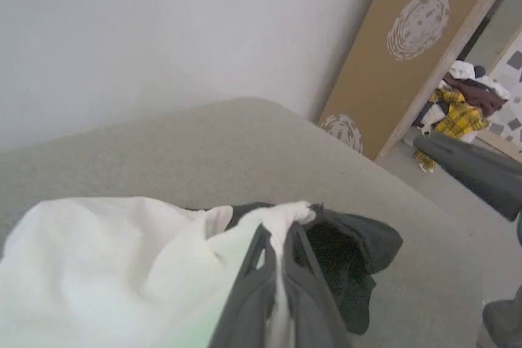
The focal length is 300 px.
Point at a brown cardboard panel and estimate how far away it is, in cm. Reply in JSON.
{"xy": [405, 54], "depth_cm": 82.2}
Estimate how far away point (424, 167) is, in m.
1.468
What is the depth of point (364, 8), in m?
0.863
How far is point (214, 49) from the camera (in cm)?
56.6
